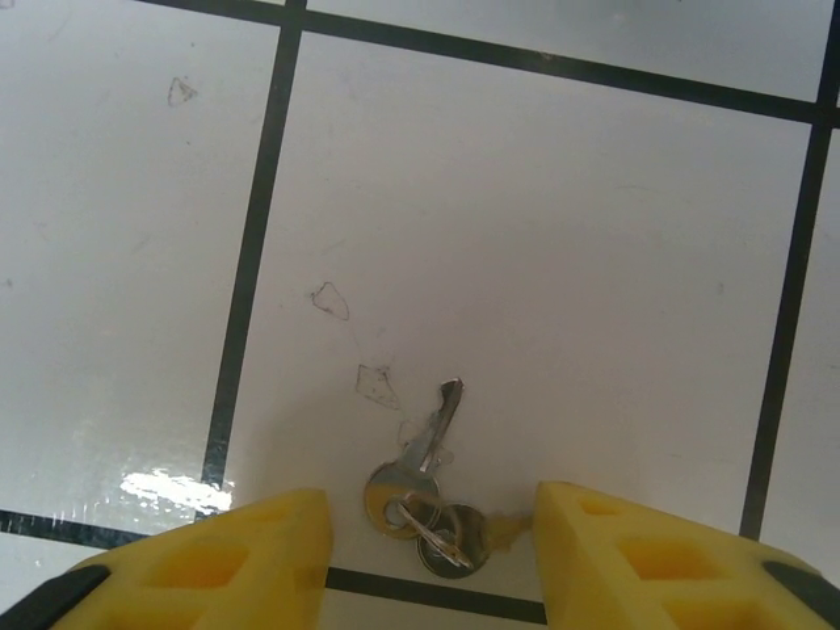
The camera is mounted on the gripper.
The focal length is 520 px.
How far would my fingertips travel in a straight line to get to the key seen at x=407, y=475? I estimate 8 millimeters.
